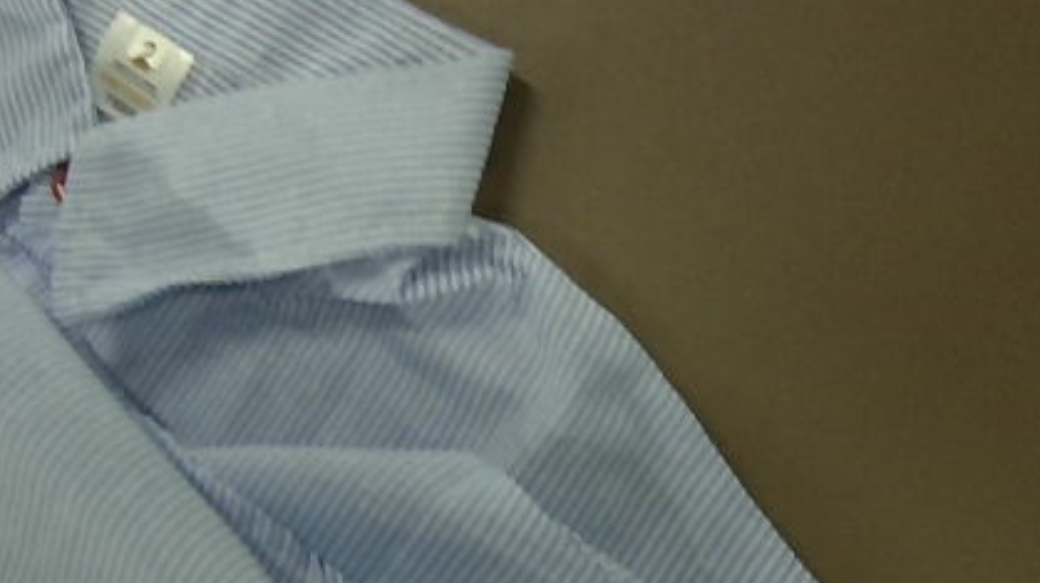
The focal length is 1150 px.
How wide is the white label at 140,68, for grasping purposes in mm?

21 mm

